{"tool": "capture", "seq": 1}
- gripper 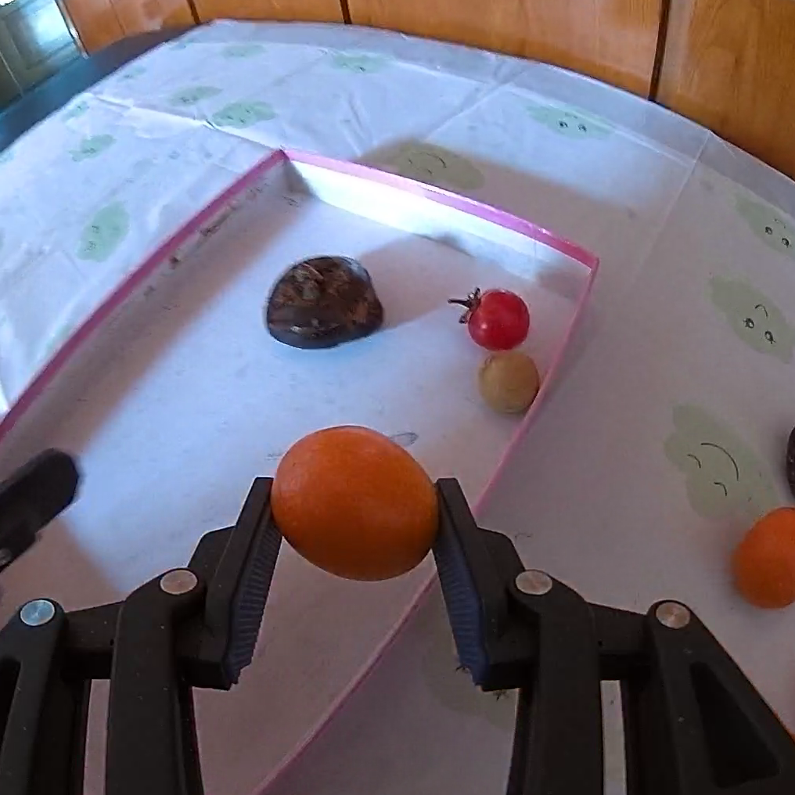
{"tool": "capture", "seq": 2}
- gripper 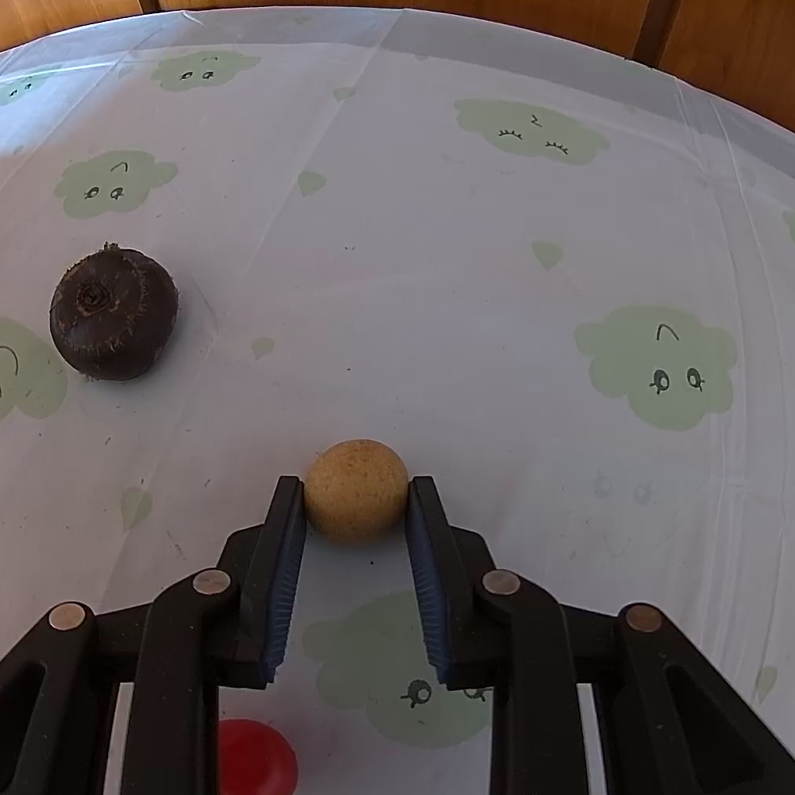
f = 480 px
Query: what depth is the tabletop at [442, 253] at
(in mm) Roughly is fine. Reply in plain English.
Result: The distance from the camera to the tabletop at [442, 253] comes out to 159mm.
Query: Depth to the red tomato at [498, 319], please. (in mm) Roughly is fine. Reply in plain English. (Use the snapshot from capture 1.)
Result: The camera depth at the red tomato at [498, 319] is 184mm.
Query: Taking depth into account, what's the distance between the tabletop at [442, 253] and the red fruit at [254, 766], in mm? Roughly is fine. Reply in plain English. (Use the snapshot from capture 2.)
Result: From the tabletop at [442, 253] to the red fruit at [254, 766] it is 161mm.
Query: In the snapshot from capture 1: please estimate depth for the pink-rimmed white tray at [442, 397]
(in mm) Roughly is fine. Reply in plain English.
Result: From where the picture was taken, the pink-rimmed white tray at [442, 397] is about 190mm away.
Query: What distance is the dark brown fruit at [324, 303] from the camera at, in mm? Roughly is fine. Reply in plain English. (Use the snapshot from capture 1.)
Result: The distance between the lens and the dark brown fruit at [324, 303] is 193mm.
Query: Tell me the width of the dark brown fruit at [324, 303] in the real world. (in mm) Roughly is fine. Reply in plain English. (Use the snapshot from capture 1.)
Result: Side to side, the width of the dark brown fruit at [324, 303] is about 48mm.
